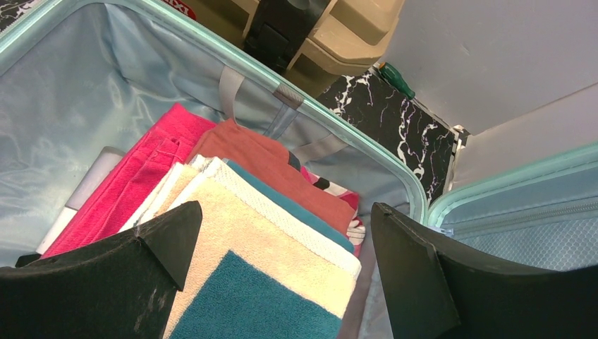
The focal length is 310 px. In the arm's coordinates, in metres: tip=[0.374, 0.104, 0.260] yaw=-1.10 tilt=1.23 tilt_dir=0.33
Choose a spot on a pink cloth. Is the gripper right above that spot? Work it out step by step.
Pink cloth: pixel (163, 148)
Where the gripper would land: (241, 233)
Error right in the image ≈ -0.064 m
Error up in the image ≈ 0.079 m
Image right, in the arm's axes = (cos(yaw), sin(yaw)) = (cos(-1.10), sin(-1.10)) = (0.454, -0.891)
Image up, in the arm's axes = (-sin(yaw), cos(yaw)) = (0.891, 0.454)
Move = error right * image right + error up * image up = -0.064 * (0.454, -0.891) + 0.079 * (0.891, 0.454) = (0.041, 0.093) m
Target = tip + move = (0.374, 0.104) + (0.041, 0.093) = (0.415, 0.197) m
Distance to move = sqrt(0.041^2 + 0.093^2) = 0.102 m
Lined up (within 0.02 m)? 0.102 >= 0.02, so no
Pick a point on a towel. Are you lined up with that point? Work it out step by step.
Towel: pixel (227, 143)
Where the gripper would land: (241, 233)
Error right in the image ≈ -0.009 m
Error up in the image ≈ 0.089 m
Image right, in the arm's axes = (cos(yaw), sin(yaw)) = (cos(-1.10), sin(-1.10)) = (0.454, -0.891)
Image up, in the arm's axes = (-sin(yaw), cos(yaw)) = (0.891, 0.454)
Move = error right * image right + error up * image up = -0.009 * (0.454, -0.891) + 0.089 * (0.891, 0.454) = (0.075, 0.048) m
Target = tip + move = (0.374, 0.104) + (0.075, 0.048) = (0.449, 0.152) m
Distance to move = sqrt(0.075^2 + 0.048^2) = 0.089 m
Lined up (within 0.02 m)? 0.089 >= 0.02, so no
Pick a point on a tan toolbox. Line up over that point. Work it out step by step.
Tan toolbox: pixel (345, 44)
Where the gripper would land: (241, 233)
Error right in the image ≈ 0.080 m
Error up in the image ≈ 0.170 m
Image right, in the arm's axes = (cos(yaw), sin(yaw)) = (cos(-1.10), sin(-1.10)) = (0.454, -0.891)
Image up, in the arm's axes = (-sin(yaw), cos(yaw)) = (0.891, 0.454)
Move = error right * image right + error up * image up = 0.080 * (0.454, -0.891) + 0.170 * (0.891, 0.454) = (0.188, 0.006) m
Target = tip + move = (0.374, 0.104) + (0.188, 0.006) = (0.562, 0.110) m
Distance to move = sqrt(0.188^2 + 0.006^2) = 0.188 m
Lined up to begin with (within 0.02 m)? 0.188 >= 0.02, so no
